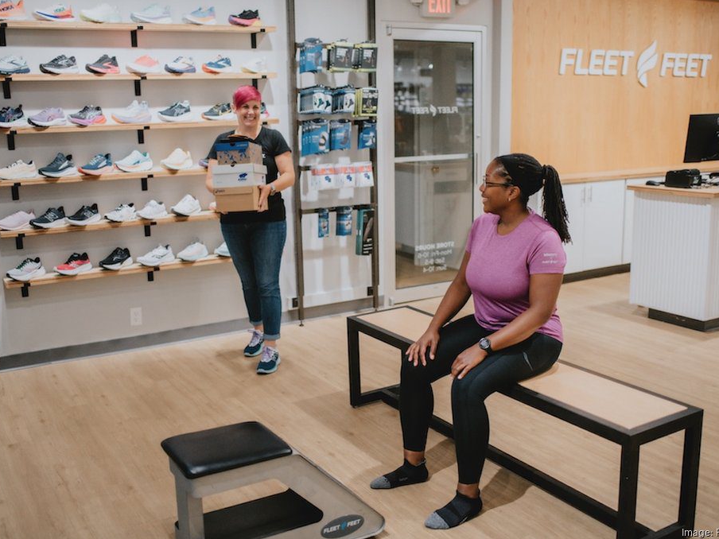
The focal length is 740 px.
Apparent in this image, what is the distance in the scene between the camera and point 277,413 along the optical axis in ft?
12.3

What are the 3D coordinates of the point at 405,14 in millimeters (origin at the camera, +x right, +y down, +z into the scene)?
(341, -1901, 5533)

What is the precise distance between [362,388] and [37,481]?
1.67m

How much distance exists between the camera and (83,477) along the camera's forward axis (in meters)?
3.13

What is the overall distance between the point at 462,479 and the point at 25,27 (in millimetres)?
3509

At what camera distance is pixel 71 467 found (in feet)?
10.6

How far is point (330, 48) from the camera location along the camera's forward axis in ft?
16.5

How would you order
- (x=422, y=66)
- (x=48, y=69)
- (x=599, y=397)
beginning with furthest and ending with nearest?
(x=422, y=66)
(x=48, y=69)
(x=599, y=397)

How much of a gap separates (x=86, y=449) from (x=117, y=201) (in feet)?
6.19

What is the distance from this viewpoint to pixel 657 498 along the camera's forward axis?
9.37 ft

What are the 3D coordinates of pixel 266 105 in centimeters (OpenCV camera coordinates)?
(-64, -113, 511)

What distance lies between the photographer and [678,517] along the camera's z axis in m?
2.67

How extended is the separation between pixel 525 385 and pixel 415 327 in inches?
34.0

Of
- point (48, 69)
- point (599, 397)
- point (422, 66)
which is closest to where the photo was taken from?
point (599, 397)

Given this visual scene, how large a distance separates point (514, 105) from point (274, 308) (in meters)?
3.22

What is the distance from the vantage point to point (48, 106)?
448 centimetres

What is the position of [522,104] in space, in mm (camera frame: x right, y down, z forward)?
(1423, -1444, 6494)

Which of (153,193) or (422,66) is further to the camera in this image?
(422,66)

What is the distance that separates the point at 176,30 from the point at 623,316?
145 inches

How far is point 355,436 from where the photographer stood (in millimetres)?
3462

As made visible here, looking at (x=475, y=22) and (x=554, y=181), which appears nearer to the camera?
(x=554, y=181)

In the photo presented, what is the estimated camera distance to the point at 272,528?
2518mm

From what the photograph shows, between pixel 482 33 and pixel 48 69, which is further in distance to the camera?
pixel 482 33
